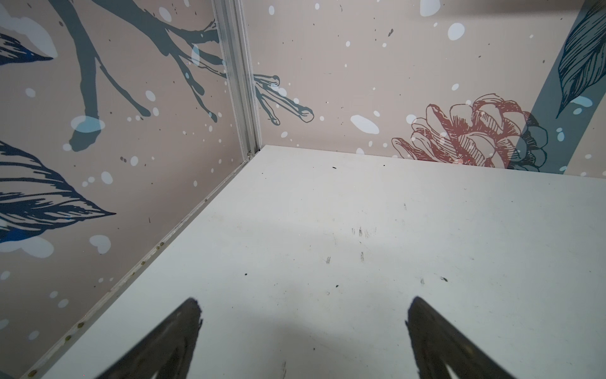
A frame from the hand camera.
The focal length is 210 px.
Relative to the camera, the spot at pixel (528,208) sits at a depth of 11.9 in.
With the spot at pixel (363,177) set to zero depth, the spot at pixel (250,118) sits at 4.7 in.
The spot at pixel (131,309) and the spot at pixel (258,66) are 17.3 in apart.
When the spot at pixel (279,75) and the spot at pixel (386,299) are compared by distance to the camera, the closer is the spot at pixel (386,299).
The distance from the spot at pixel (363,177) to the spot at pixel (279,75) is 10.7 in.
The estimated depth of the spot at pixel (131,309) from the camera is 8.3 in.
The z-distance from the camera to the spot at pixel (258,66) is 18.2 in.
